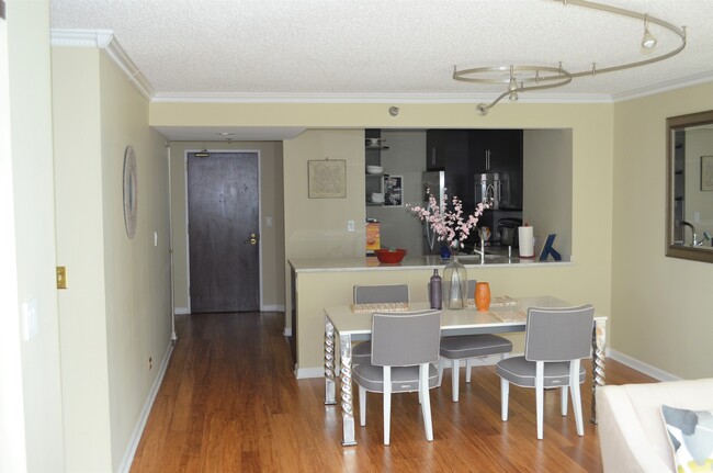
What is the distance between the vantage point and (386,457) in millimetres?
4176

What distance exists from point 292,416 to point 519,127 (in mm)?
3090

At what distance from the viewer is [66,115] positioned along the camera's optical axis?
3.46 m

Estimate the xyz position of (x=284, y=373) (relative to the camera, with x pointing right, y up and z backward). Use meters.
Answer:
(-0.61, -1.17, -6.07)

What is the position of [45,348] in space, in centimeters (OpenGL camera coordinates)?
(-106, -38, -243)

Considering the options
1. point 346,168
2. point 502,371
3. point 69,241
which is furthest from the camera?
point 346,168

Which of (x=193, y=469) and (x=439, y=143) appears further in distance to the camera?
(x=439, y=143)

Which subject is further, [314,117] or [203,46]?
[314,117]

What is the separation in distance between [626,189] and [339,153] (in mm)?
2772

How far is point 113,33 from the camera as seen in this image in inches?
138

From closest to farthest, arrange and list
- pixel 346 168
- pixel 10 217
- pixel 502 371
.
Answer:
pixel 10 217 < pixel 502 371 < pixel 346 168

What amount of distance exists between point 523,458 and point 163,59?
124 inches

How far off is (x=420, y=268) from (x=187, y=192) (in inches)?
152

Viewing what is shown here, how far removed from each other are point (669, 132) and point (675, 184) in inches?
16.1

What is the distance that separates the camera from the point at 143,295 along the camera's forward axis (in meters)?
5.01

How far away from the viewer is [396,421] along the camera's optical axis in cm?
477

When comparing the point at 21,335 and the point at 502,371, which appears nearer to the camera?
the point at 21,335

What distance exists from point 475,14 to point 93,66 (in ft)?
6.10

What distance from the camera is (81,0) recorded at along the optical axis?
2.96m

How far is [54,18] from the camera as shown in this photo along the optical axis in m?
3.21

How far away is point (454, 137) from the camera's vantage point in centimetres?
837

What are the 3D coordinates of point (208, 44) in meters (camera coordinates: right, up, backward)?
(-0.79, 1.03, -3.80)

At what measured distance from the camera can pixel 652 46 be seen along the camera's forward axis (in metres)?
3.01
